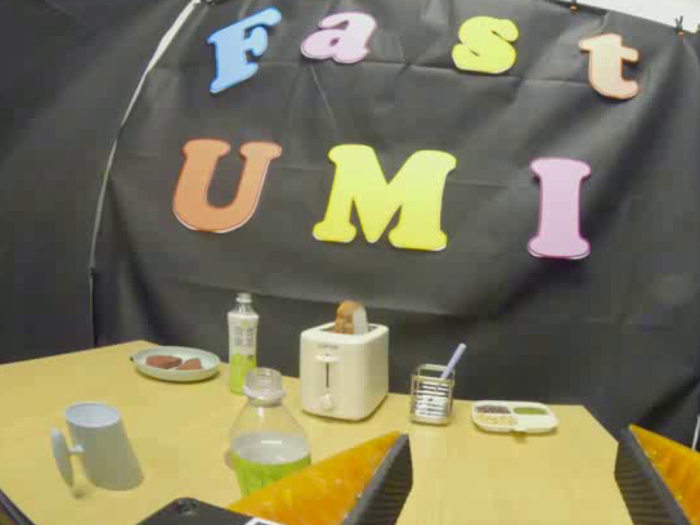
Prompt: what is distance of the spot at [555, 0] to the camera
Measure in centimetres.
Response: approximately 103.8 centimetres

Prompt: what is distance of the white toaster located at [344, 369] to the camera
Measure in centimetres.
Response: approximately 72.1 centimetres

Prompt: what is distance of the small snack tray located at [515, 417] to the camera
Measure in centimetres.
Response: approximately 66.5 centimetres

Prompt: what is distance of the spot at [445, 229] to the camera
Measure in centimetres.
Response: approximately 100.3 centimetres

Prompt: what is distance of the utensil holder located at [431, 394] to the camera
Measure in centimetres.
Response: approximately 72.0 centimetres

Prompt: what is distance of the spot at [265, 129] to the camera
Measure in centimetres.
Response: approximately 116.1 centimetres

